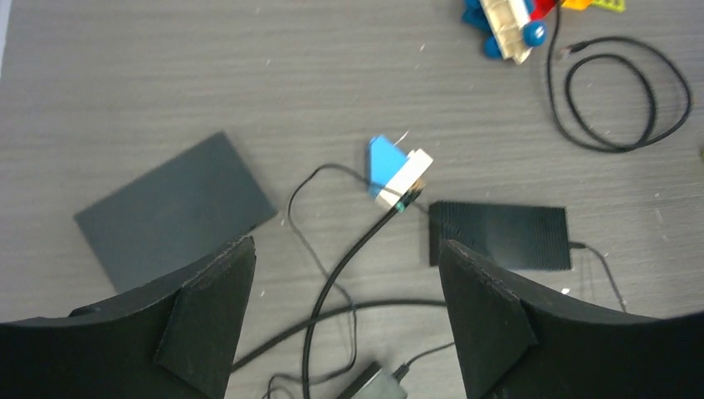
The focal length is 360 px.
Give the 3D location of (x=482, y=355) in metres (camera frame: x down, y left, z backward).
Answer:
(0.043, -0.037, -0.100)

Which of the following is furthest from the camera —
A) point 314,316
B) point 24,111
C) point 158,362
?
point 24,111

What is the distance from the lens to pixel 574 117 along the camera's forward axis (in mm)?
430

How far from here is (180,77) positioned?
1.299ft

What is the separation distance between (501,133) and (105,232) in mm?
425

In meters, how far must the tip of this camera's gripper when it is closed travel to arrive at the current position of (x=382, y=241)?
0.23

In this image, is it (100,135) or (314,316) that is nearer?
(314,316)

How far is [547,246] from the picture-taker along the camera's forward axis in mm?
362

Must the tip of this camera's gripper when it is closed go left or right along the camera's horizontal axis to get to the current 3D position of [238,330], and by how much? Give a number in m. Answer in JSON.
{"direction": "left", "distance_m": 0.038}

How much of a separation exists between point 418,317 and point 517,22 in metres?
0.34

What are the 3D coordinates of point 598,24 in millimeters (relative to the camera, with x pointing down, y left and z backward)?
(-233, -325, -467)

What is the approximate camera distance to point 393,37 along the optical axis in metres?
0.43

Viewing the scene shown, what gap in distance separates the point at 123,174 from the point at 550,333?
407 mm

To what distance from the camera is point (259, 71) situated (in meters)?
0.41

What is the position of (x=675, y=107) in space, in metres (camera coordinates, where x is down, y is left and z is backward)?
(-0.119, -0.408, -0.447)

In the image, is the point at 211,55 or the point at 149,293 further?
the point at 211,55

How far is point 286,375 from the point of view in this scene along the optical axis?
33.6 cm

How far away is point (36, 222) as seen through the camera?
1.138ft

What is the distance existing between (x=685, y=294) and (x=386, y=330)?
1.102 feet

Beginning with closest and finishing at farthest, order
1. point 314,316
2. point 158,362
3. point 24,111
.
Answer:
point 158,362, point 314,316, point 24,111

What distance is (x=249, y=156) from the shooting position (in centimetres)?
38.2

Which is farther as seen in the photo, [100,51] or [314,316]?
[100,51]

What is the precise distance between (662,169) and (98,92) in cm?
65.2

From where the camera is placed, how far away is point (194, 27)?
0.41 m

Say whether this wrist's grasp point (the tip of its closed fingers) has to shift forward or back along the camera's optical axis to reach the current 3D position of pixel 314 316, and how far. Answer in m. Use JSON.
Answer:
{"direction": "forward", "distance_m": 0.199}

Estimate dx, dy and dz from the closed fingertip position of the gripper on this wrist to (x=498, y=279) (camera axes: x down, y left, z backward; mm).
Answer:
(3, -41, 55)

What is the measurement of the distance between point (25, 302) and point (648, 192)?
2.185 ft
